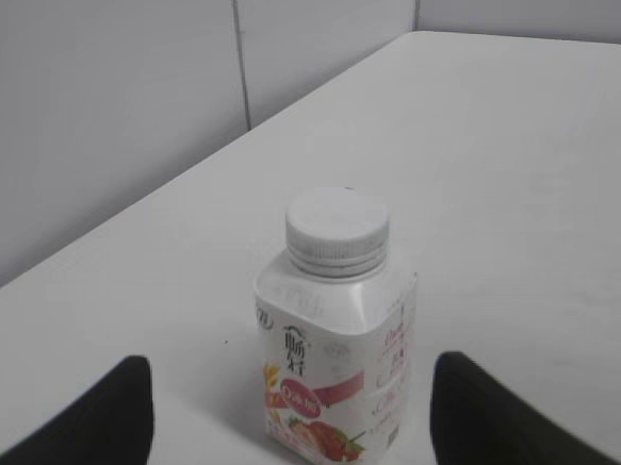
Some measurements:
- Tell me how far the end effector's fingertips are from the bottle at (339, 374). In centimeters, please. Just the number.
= 8.1
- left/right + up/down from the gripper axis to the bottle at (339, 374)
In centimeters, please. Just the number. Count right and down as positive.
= 1.9, 4.2
